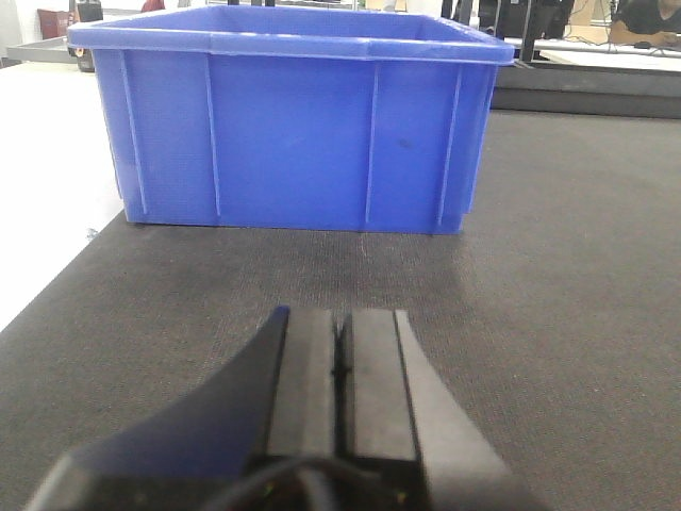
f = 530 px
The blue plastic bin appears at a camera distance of 0.44 m.
